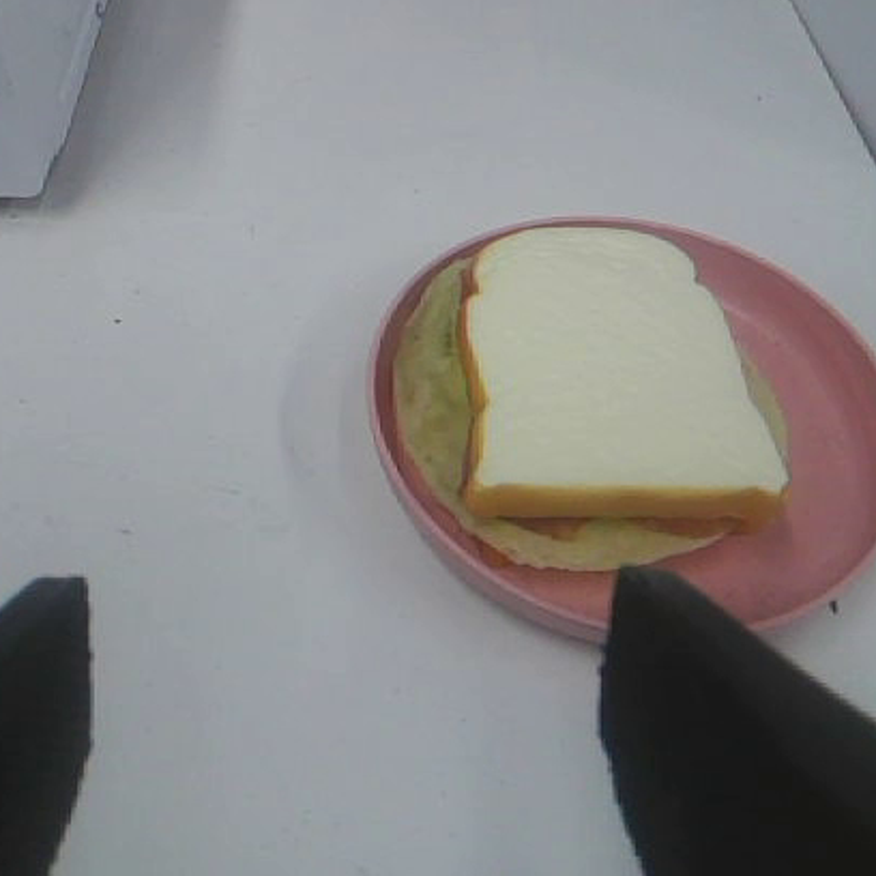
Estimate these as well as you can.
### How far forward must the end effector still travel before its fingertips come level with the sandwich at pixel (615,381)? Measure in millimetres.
The forward offset of the sandwich at pixel (615,381) from the gripper's fingertips along the gripper's axis is 270 millimetres.

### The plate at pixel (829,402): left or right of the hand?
To center on the plate at pixel (829,402), the arm must translate right.

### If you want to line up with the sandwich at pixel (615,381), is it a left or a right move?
To reach the sandwich at pixel (615,381), the hand has to go right.

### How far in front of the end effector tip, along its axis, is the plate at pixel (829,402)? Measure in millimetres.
The gripper's remaining advance to be level with the plate at pixel (829,402) is 307 millimetres.

